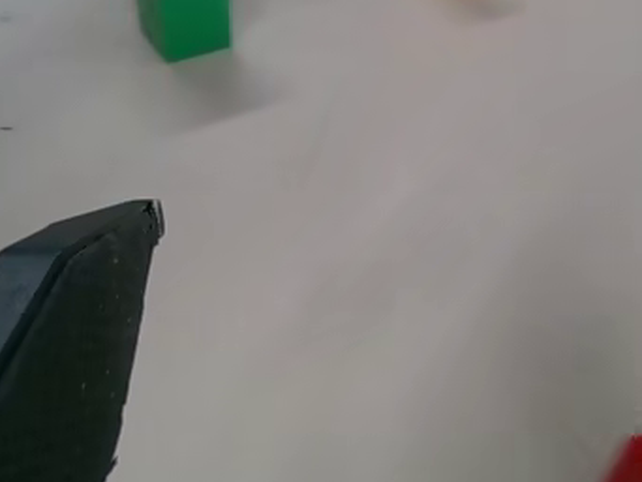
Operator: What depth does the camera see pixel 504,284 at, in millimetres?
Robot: 234 millimeters.
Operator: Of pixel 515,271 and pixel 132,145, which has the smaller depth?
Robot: Pixel 515,271.
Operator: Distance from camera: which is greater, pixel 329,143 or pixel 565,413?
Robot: Pixel 329,143.
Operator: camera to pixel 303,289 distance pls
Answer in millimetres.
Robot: 231 millimeters.
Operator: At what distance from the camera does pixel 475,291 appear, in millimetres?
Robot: 231 millimeters.
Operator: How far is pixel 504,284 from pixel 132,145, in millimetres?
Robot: 146 millimeters.
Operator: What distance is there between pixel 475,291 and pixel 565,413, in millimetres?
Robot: 47 millimeters.
